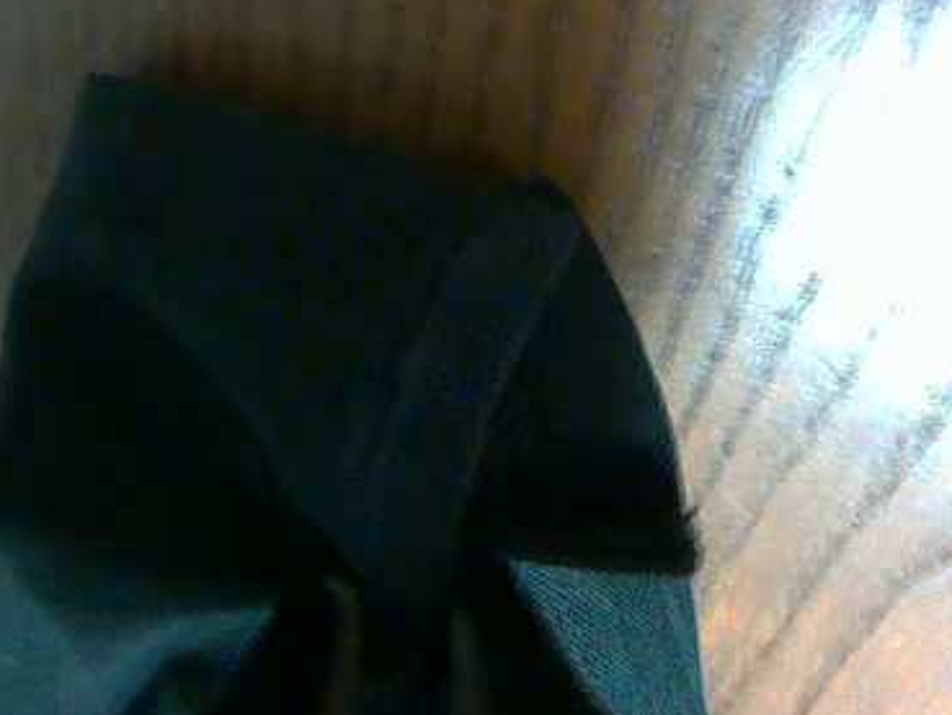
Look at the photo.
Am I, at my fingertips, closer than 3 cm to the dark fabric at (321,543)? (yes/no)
Yes
